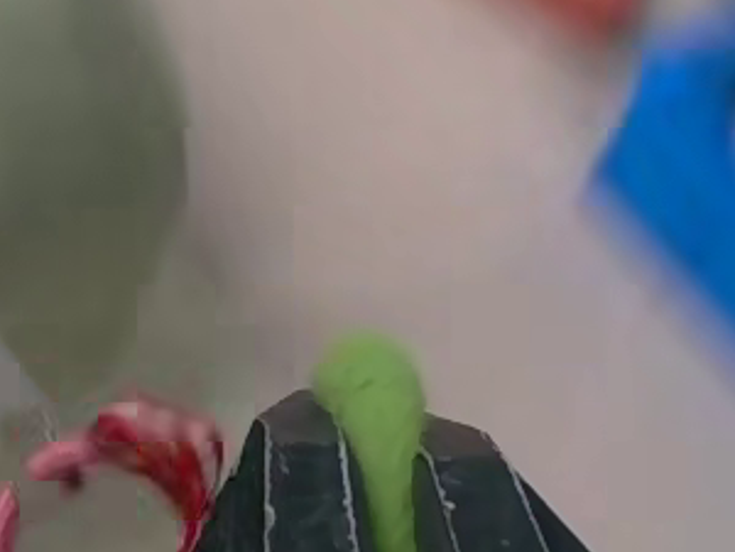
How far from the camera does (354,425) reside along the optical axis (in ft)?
0.263

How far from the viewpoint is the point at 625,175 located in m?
0.379

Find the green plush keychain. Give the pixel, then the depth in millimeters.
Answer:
(368, 420), 80 millimeters

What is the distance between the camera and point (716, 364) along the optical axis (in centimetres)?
37.2

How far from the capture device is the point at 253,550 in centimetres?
6.6

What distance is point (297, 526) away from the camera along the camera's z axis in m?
0.068

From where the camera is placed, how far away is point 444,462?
0.077m

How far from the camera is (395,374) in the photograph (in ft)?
0.270
